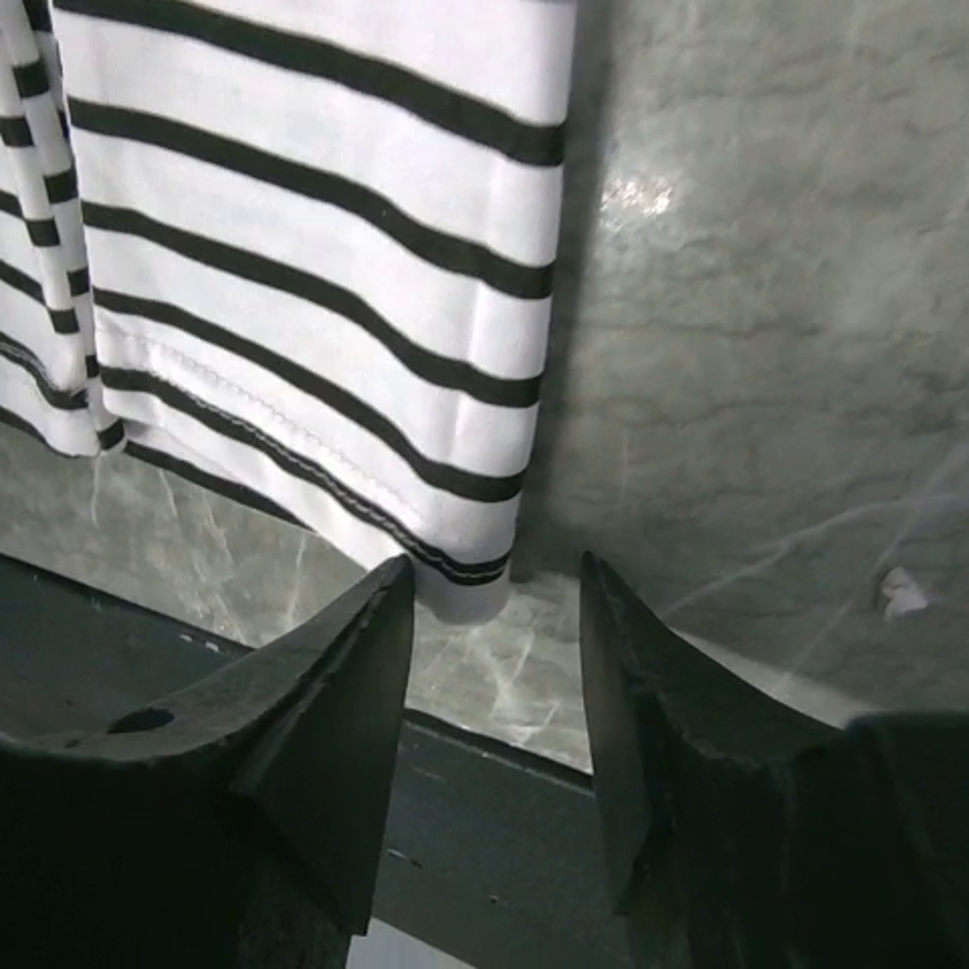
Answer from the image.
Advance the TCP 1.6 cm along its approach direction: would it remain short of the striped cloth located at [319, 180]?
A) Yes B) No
A
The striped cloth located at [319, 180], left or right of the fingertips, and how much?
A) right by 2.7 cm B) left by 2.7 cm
B
